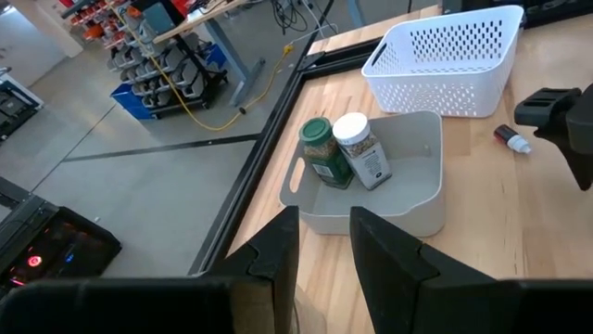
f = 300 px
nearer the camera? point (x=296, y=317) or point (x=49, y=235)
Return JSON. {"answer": "point (x=296, y=317)"}
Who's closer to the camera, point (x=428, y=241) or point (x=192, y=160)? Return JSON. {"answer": "point (x=428, y=241)"}
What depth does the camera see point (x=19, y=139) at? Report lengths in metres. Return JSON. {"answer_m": 5.11}
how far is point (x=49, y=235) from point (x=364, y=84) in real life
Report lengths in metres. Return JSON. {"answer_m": 2.19}
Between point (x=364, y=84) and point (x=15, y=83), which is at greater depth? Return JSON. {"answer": "point (x=15, y=83)"}
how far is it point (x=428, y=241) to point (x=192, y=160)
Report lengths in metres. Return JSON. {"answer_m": 2.41}
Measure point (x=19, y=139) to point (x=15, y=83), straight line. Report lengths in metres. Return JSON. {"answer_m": 0.93}
